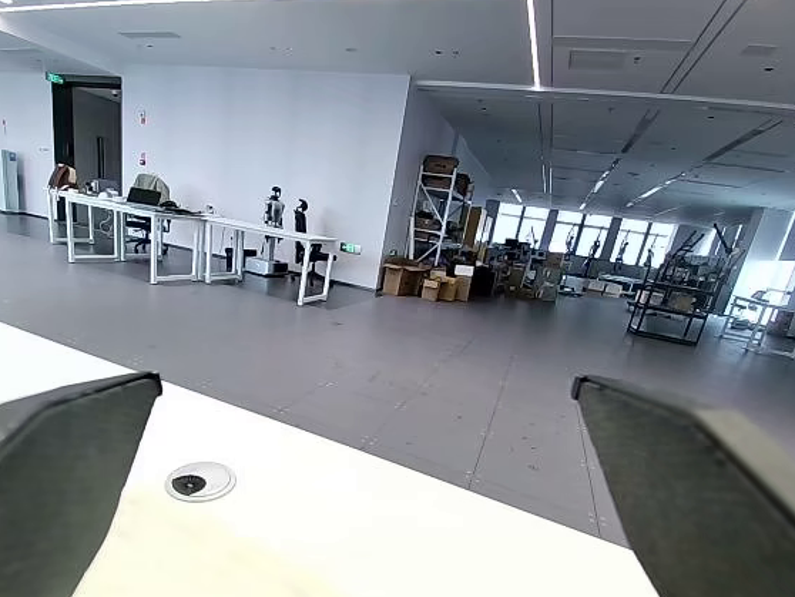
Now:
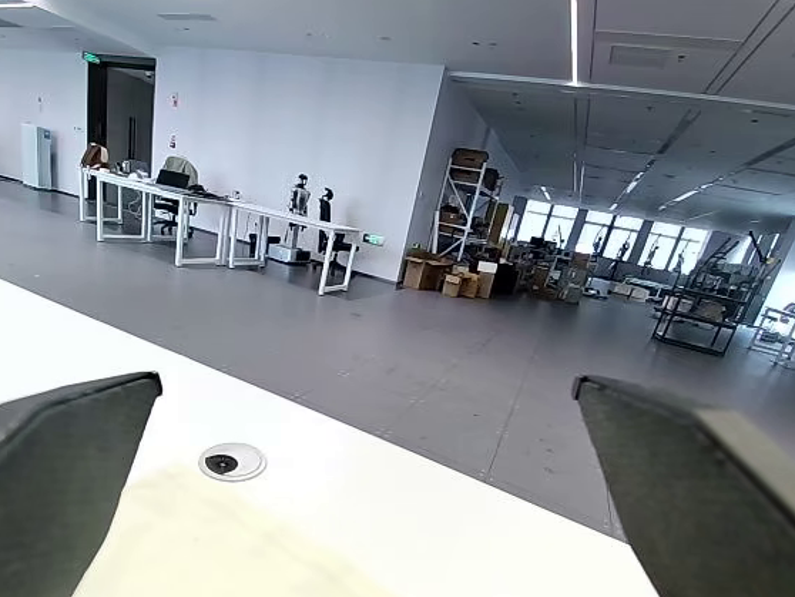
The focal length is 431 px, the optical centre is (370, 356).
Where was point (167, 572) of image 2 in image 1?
out of view
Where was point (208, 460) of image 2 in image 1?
[175, 482]
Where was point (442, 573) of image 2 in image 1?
[413, 580]
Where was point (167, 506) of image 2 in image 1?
[132, 532]
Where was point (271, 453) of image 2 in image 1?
[242, 471]
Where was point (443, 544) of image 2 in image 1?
[415, 551]
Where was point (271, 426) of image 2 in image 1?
[241, 443]
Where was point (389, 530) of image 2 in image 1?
[360, 541]
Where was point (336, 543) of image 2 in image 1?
[307, 558]
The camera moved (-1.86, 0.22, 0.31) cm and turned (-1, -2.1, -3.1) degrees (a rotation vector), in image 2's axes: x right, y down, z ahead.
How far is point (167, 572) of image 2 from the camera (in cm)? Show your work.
In image 1: out of view, so can't triangulate
Depth by eye ≈ 28.4 cm
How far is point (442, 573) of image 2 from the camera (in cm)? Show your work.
In image 1: (413, 580)
Lens distortion: small
Corrected for the turn = (413, 580) rotated by (1, 2.1, 3.1) degrees = (417, 574)
Disparity in x = 417 − 442 = -25 px
Pixels from centre = 417 − 370 = 47 px
Depth = (focal length × move right − pixels from centre × move ahead) / disparity = (431 × (-1.86) − 47 × 0.31) / (-25) = (-801.66 − 14.57) / (-25) = -816.23 / (-25) = 32.6 cm
